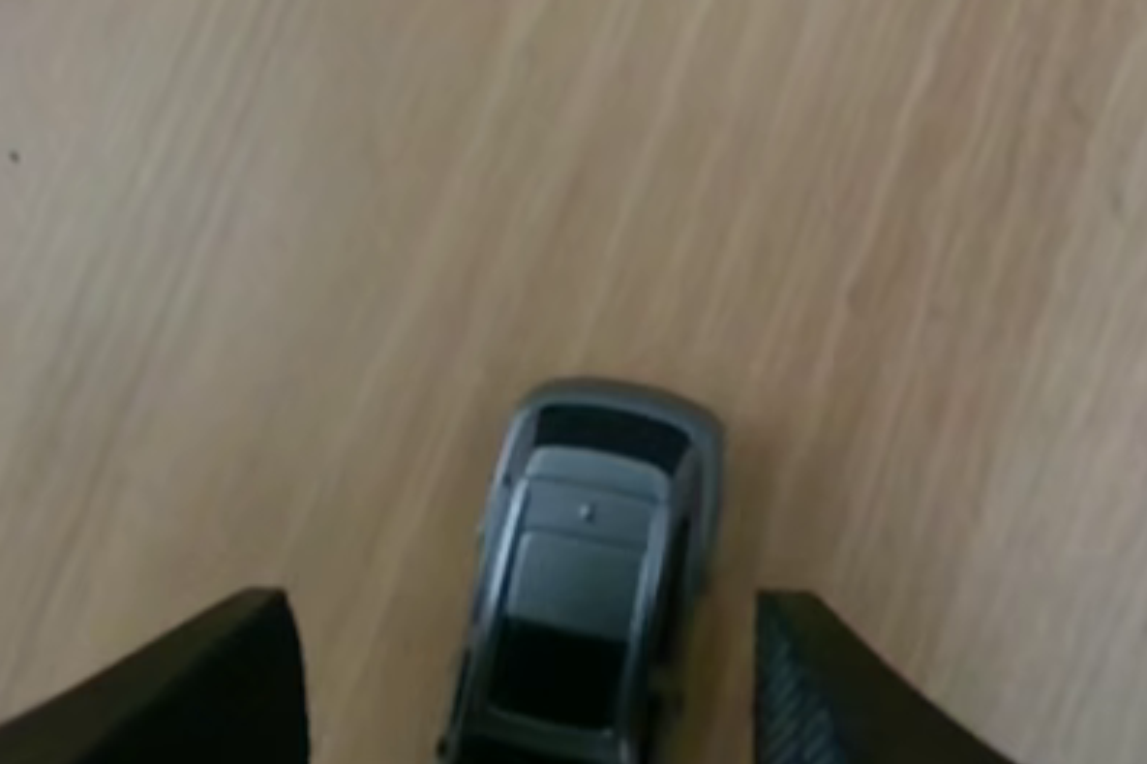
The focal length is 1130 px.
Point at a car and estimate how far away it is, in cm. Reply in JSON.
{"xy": [599, 533], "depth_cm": 12.3}
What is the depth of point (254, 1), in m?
0.152
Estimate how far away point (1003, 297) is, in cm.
14.5
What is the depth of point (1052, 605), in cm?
14.1
